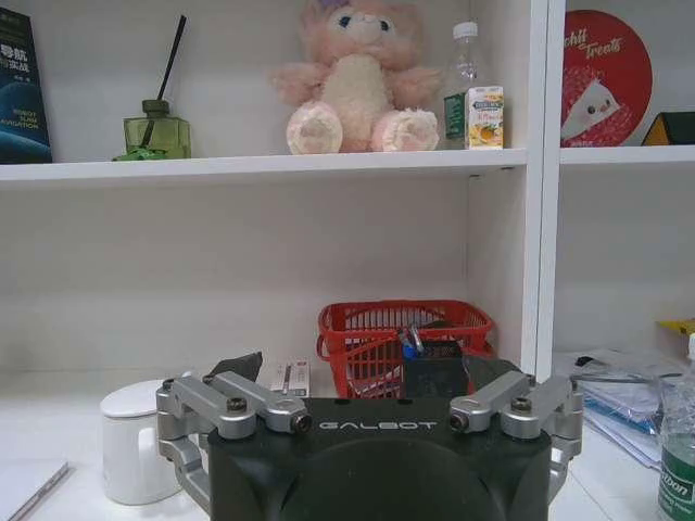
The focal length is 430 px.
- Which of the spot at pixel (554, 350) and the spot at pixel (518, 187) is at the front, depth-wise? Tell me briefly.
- Going with the spot at pixel (518, 187).
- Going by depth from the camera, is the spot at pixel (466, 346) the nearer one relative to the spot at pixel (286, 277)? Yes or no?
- Yes.
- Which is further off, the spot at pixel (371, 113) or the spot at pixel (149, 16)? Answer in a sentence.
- The more distant is the spot at pixel (149, 16).
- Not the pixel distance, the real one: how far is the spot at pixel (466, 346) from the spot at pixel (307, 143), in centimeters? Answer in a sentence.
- I'd say 33.9 cm.
